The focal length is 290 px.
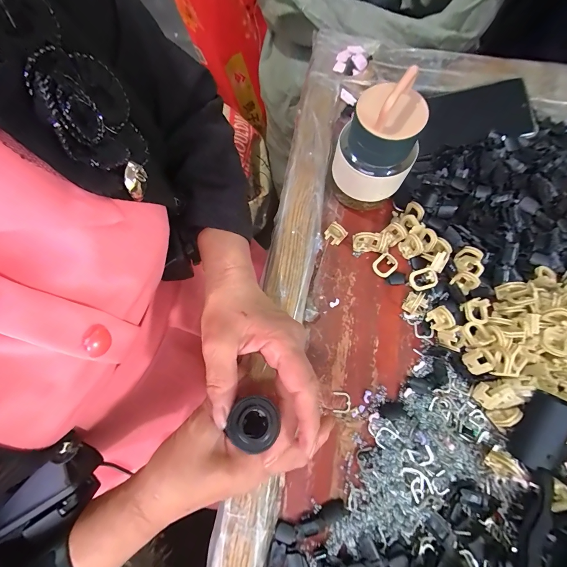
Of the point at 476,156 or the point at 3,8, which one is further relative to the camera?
the point at 476,156

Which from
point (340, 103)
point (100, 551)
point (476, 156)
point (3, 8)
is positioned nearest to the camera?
point (3, 8)

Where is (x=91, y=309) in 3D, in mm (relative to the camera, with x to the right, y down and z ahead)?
(-97, 13, 145)

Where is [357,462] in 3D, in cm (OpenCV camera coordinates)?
(6.7, 16.4, 26.5)

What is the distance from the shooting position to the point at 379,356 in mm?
294

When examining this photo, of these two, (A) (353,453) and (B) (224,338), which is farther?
(A) (353,453)

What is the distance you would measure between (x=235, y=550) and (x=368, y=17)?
0.651 m

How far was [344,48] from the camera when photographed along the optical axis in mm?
386

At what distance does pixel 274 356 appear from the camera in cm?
18.0

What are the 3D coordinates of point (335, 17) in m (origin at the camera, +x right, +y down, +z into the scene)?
(0.077, -0.392, 0.425)

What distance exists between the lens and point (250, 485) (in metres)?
0.190

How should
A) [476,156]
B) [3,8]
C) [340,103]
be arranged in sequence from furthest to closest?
[340,103], [476,156], [3,8]

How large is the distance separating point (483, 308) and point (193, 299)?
0.296 m

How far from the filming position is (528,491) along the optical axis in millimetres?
251

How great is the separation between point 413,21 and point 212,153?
1.259 ft

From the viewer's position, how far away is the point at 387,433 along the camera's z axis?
26.5cm

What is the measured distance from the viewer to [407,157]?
0.265 metres

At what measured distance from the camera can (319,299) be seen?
1.025 feet

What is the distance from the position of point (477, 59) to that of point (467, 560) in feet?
1.716

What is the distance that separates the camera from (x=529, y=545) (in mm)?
234

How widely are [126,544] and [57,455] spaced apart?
7.2 centimetres

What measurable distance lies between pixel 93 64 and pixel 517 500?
431 mm

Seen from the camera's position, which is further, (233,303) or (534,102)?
(534,102)
